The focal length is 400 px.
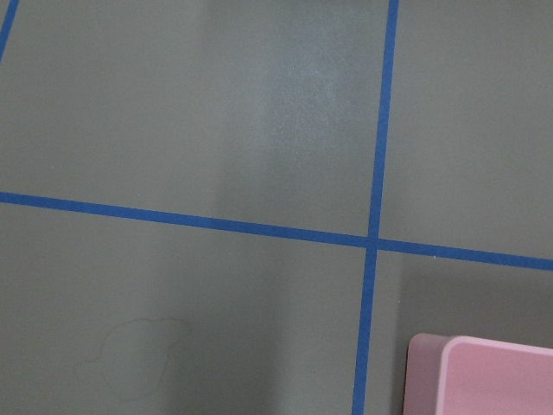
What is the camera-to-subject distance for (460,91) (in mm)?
394

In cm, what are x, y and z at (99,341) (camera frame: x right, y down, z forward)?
(-15.9, 12.1, 35.6)

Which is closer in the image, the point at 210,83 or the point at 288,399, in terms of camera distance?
the point at 288,399

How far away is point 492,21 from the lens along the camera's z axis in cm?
40.8

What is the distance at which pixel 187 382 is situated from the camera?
348 millimetres

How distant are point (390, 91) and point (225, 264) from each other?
0.233 m

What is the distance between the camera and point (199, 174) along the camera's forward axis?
38.4 cm

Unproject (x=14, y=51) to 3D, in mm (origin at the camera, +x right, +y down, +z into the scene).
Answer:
(-274, -161, 413)

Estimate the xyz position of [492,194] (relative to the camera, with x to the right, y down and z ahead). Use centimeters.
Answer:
(20.1, -1.1, 37.4)

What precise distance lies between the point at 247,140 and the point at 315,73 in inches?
3.85

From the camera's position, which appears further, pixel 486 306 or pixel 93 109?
pixel 93 109

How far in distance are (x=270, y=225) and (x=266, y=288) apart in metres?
0.058

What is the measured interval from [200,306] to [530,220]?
1.030 feet

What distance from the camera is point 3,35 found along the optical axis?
1.368ft

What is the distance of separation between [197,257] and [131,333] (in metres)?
0.088

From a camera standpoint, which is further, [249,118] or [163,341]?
[249,118]

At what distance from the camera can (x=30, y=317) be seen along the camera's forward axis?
362mm

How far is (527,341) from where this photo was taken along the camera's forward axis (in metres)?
0.348

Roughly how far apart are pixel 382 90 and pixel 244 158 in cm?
15.2

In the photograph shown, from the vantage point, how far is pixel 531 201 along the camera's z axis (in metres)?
0.372

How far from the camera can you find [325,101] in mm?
395
